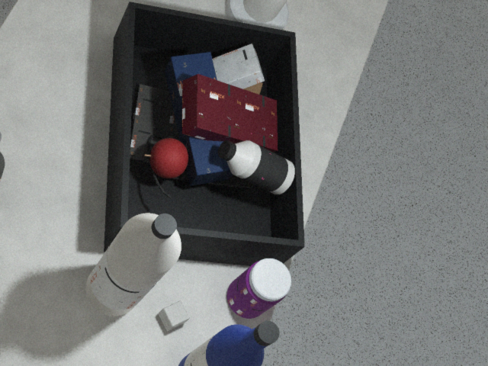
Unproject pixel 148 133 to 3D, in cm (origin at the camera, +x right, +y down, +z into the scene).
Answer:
(-16.3, -8.5, 156.6)

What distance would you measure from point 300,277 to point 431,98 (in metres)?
0.741

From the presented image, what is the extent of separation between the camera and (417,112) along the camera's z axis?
105.39 inches

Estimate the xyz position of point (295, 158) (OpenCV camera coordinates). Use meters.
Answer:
(0.086, -0.041, 1.530)

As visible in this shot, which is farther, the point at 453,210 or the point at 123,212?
the point at 453,210

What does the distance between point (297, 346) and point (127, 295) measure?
1007 mm

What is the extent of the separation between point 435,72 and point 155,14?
55.40 inches

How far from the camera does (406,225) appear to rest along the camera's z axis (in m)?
2.516

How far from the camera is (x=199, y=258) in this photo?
1.521 metres

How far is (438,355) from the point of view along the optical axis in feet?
7.863

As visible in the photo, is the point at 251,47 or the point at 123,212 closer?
the point at 123,212

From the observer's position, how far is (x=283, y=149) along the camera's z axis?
158.7 cm

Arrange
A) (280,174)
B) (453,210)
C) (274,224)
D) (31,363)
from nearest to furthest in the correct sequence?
(31,363) < (280,174) < (274,224) < (453,210)

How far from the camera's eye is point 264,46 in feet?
5.419

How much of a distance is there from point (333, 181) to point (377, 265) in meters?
0.256

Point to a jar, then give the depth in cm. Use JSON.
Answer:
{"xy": [258, 288], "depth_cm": 142.0}

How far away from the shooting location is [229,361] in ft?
4.153

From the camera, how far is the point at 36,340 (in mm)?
1391
